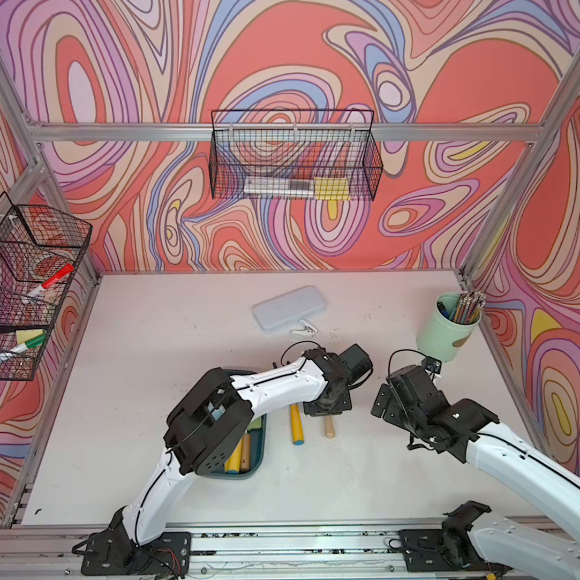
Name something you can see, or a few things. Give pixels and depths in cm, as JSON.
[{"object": "blue rake yellow handle", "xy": [298, 438], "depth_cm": 87.7}, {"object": "teal storage box", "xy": [256, 444], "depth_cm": 88.0}, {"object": "coloured pencils bunch", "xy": [467, 309], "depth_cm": 92.5}, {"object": "yellow handled tool in box", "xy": [234, 464], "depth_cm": 81.7}, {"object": "green pencil cup", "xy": [442, 338], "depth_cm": 94.7}, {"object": "white pencil case", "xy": [284, 309], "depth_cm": 112.4}]
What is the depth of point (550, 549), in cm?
52.9
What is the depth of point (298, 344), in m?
0.877
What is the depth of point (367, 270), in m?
1.271
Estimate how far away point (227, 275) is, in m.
1.275
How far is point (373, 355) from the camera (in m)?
0.756
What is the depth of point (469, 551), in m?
0.649
